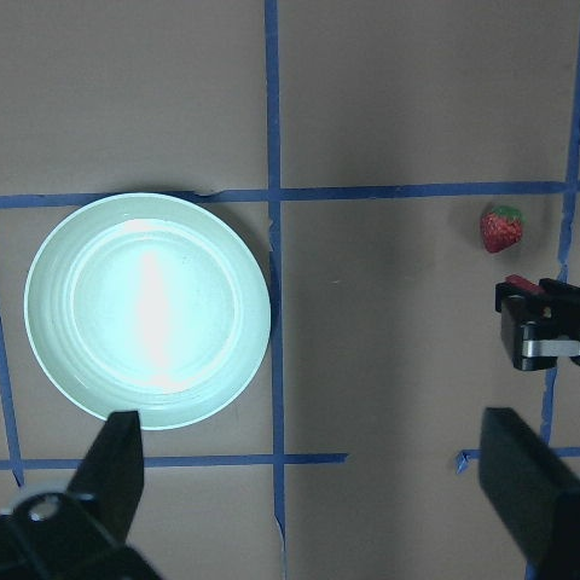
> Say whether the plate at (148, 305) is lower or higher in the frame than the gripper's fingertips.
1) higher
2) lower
1
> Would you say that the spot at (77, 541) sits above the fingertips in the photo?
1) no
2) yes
1
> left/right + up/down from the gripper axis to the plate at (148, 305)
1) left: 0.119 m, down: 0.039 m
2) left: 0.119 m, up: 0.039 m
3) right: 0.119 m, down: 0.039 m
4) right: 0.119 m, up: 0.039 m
1
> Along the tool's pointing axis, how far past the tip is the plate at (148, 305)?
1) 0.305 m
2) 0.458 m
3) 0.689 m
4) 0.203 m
1
